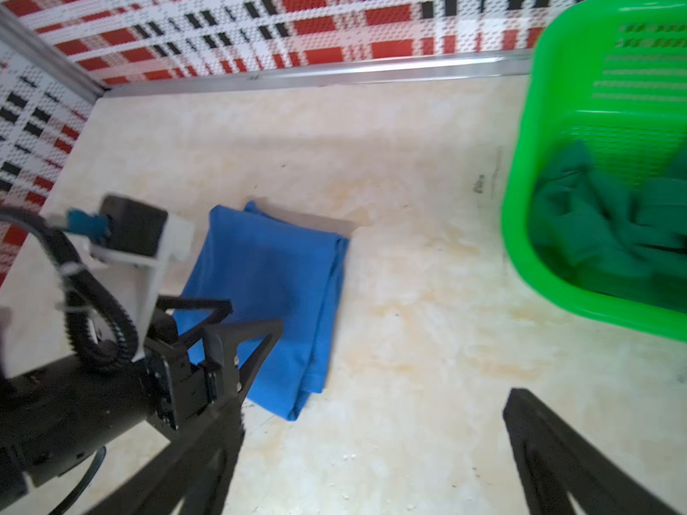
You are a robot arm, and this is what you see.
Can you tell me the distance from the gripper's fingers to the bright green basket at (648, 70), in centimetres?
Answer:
~38.0 centimetres
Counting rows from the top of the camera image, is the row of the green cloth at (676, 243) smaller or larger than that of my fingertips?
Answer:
smaller
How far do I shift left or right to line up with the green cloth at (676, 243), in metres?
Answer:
0.223 metres right
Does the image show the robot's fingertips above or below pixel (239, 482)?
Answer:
above
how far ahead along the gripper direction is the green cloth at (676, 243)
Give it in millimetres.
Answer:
~126 millimetres
